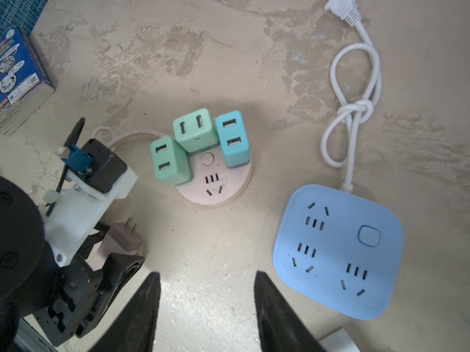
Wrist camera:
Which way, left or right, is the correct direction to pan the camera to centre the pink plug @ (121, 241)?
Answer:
left
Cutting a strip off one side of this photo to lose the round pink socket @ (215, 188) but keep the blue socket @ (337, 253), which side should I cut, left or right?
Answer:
left
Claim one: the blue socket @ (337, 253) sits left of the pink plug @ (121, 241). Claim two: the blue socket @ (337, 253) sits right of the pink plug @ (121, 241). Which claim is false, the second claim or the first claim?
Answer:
the first claim
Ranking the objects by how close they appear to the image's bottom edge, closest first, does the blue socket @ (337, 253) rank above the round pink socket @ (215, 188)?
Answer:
yes
